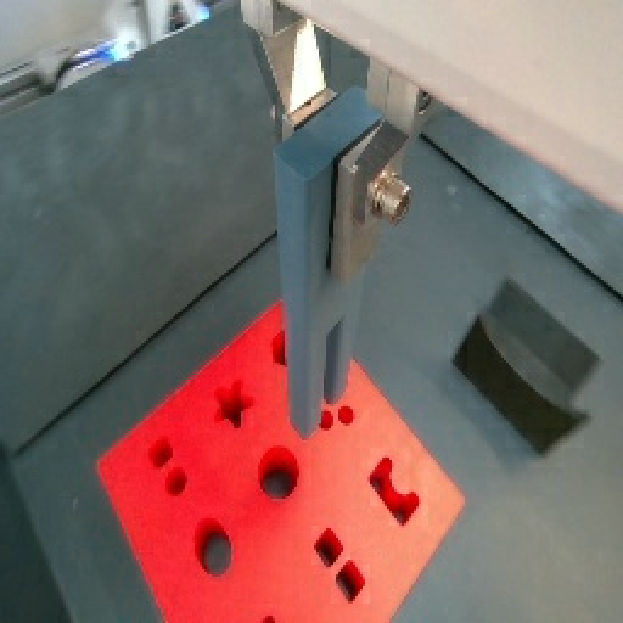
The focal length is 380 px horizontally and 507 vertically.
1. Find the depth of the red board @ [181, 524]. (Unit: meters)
Close to 0.312 meters.
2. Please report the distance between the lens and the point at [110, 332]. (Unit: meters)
Somewhere near 0.410 meters.
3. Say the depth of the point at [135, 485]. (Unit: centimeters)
32.3 centimeters from the camera.
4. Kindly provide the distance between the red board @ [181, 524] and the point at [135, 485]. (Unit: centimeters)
4.9 centimeters or so.
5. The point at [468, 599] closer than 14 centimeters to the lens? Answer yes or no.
No.
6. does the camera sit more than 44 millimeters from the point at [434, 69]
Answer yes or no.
Yes.
